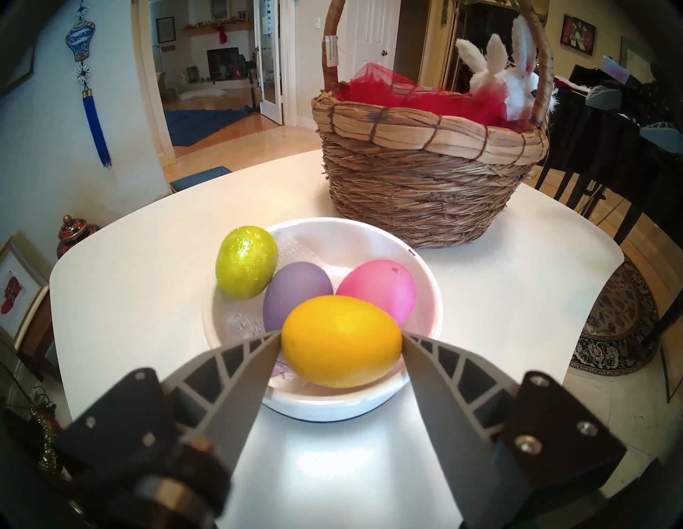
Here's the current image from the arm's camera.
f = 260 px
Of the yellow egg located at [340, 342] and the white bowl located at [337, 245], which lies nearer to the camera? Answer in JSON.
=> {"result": "yellow egg"}
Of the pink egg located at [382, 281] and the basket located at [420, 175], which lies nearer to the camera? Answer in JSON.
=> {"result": "pink egg"}
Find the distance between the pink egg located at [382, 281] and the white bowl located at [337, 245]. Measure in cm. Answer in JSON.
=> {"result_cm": 7.7}
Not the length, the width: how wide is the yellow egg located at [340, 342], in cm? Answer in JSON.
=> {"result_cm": 5.2}
